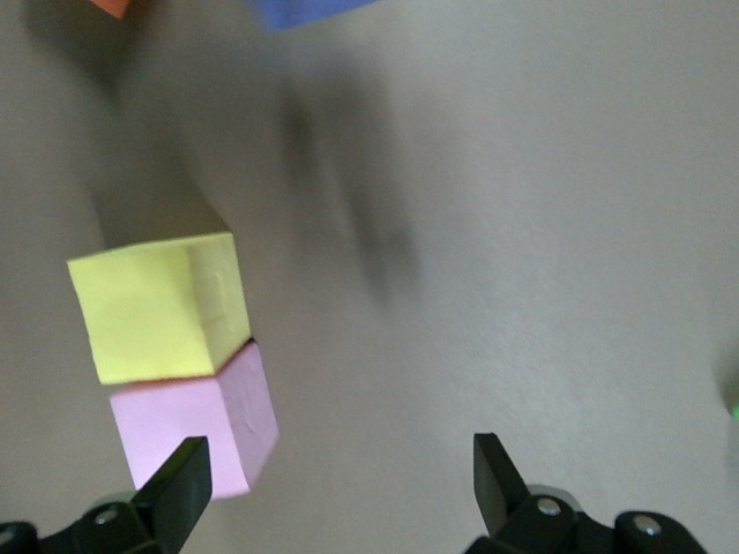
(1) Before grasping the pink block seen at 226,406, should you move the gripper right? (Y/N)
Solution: N
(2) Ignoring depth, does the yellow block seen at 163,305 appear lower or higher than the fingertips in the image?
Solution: The yellow block seen at 163,305 is higher in the image.
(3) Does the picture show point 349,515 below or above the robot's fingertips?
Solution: Point 349,515 appears below the robot's fingertips in the picture.
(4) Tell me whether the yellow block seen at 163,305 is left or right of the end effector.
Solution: The answer is left.
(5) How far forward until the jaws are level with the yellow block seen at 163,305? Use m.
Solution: Close to 0.052 metres.
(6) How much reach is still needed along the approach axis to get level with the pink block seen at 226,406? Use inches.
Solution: 2.2 inches in the pointing direction.
